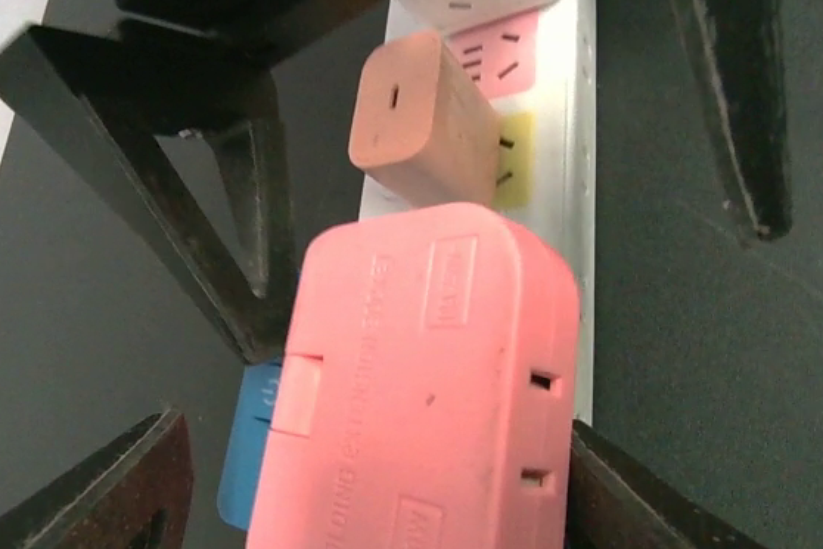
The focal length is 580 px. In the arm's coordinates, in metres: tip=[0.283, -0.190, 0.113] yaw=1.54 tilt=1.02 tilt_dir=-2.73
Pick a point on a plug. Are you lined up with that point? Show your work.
Plug: pixel (425, 129)
Where the gripper would land if lowered straight down: (366, 452)
Offset right in the image ≈ -0.003 m
Offset up in the image ≈ 0.083 m
Image right, in the arm's axes = (cos(yaw), sin(yaw)) = (cos(1.54), sin(1.54)) = (0.031, 1.000)
Image up, in the arm's axes = (-sin(yaw), cos(yaw)) = (-1.000, 0.031)
Move = offset right · image right + offset up · image up = -0.003 · (0.031, 1.000) + 0.083 · (-1.000, 0.031) = (-0.083, 0.000) m
New position = tip + move = (0.283, -0.190) + (-0.083, 0.000) = (0.200, -0.190) m
Distance to move = √((-0.083)² + 0.000²) = 0.083 m
Lined up (within 0.02 m)? 0.083 ≥ 0.02, so no
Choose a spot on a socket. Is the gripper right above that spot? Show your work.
Socket: pixel (494, 52)
Where the gripper would land if lowered straight down: (366, 452)
Offset right in the image ≈ 0.004 m
Offset up in the image ≈ 0.139 m
Image right, in the arm's axes = (cos(yaw), sin(yaw)) = (cos(1.54), sin(1.54)) = (0.031, 1.000)
Image up, in the arm's axes = (-sin(yaw), cos(yaw)) = (-1.000, 0.031)
Move = offset right · image right + offset up · image up = 0.004 · (0.031, 1.000) + 0.139 · (-1.000, 0.031) = (-0.139, 0.008) m
New position = tip + move = (0.283, -0.190) + (-0.139, 0.008) = (0.144, -0.182) m
Distance to move = √((-0.139)² + 0.008²) = 0.139 m
Lined up (within 0.02 m)? 0.139 ≥ 0.02, so no
